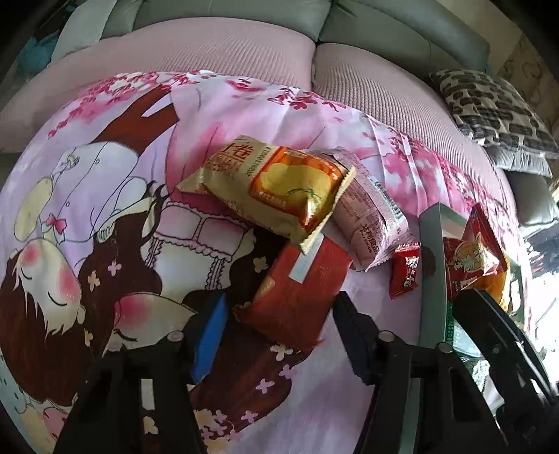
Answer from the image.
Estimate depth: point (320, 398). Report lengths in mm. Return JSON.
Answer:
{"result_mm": 108}
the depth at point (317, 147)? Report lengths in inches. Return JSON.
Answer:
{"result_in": 7.2}
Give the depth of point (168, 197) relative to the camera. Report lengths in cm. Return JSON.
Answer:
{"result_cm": 13.2}
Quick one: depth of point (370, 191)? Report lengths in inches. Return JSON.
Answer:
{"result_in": 5.2}
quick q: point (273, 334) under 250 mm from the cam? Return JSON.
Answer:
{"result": true}
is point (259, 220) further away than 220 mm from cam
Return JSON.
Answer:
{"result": false}
